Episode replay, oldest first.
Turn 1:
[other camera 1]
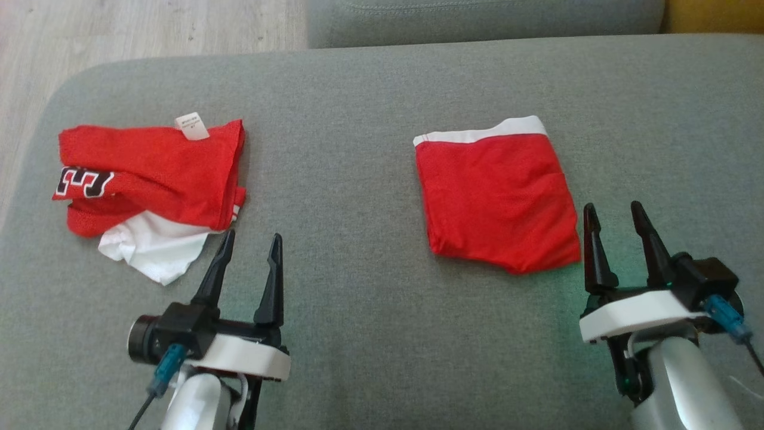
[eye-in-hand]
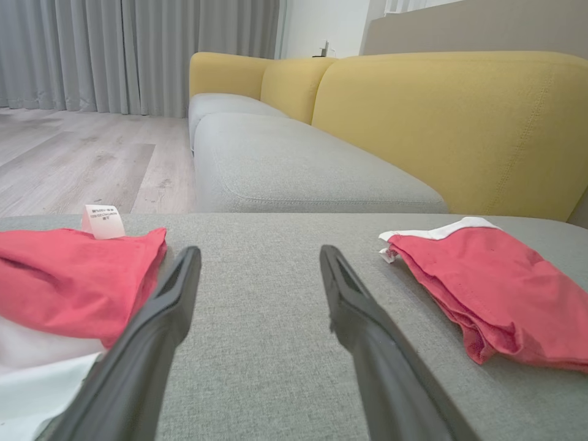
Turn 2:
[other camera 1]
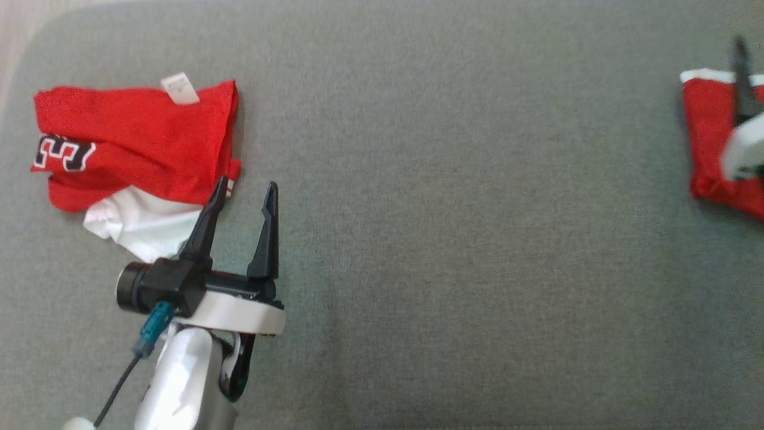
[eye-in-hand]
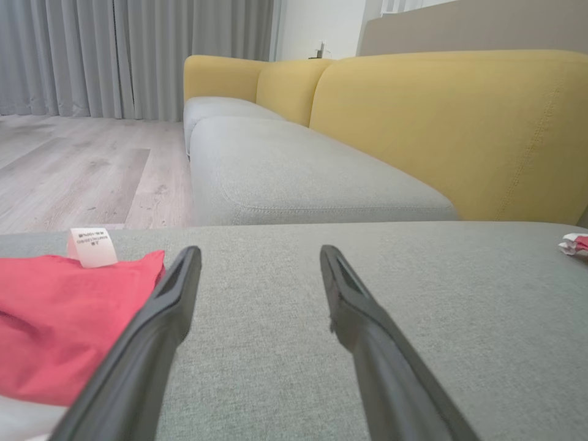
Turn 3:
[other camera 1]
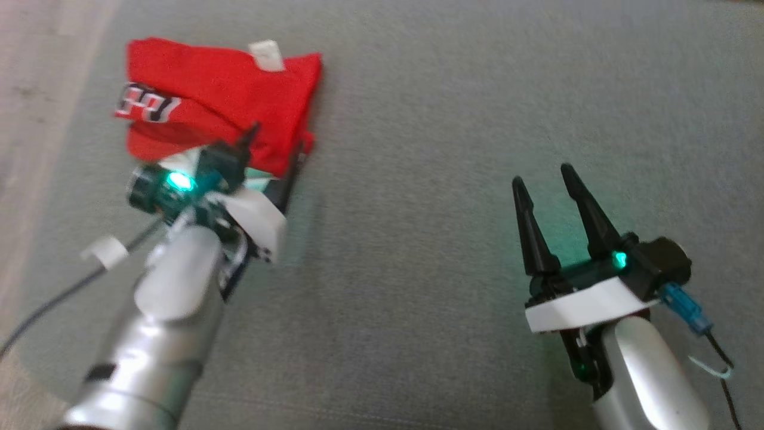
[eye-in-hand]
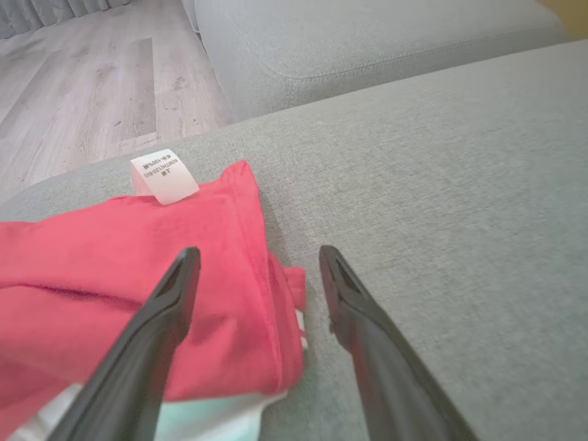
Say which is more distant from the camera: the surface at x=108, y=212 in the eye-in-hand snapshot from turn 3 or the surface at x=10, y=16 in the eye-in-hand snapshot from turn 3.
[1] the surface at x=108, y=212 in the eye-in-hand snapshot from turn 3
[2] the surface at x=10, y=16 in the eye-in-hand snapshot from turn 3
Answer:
2
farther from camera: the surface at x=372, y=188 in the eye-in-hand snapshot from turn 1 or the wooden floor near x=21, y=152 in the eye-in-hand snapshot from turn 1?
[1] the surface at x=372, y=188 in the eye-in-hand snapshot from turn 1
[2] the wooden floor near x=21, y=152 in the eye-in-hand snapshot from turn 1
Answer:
2
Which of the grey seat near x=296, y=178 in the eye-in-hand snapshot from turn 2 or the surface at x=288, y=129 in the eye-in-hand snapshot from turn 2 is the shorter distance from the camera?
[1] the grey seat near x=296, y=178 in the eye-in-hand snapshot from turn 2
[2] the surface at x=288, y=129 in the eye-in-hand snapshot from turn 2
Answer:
1
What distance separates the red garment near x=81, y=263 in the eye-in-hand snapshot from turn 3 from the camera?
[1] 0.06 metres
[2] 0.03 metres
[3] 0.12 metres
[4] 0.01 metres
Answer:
3
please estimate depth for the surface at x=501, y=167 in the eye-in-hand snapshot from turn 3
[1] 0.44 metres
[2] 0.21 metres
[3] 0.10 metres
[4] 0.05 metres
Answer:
2
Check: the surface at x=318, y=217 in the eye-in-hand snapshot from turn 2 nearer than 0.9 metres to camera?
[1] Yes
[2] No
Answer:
1
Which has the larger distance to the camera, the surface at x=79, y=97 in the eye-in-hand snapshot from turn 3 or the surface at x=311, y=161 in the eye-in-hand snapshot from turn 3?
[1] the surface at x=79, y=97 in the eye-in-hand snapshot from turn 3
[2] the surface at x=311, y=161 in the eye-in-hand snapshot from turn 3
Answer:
1
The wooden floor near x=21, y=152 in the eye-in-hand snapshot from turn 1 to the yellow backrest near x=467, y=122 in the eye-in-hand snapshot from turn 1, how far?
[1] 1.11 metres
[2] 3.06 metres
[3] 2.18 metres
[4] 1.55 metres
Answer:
3
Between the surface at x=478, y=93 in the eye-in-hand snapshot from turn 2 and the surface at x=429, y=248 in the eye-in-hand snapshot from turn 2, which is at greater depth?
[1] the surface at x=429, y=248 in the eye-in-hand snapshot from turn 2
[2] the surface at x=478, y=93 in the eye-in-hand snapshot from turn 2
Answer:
2
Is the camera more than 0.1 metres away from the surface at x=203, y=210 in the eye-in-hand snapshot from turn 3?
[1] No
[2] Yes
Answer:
2
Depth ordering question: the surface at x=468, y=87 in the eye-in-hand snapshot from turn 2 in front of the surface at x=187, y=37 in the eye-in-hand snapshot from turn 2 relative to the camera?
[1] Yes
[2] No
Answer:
1
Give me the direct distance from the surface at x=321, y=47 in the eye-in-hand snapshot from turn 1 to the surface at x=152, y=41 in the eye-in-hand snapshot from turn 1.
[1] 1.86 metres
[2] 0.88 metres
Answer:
1
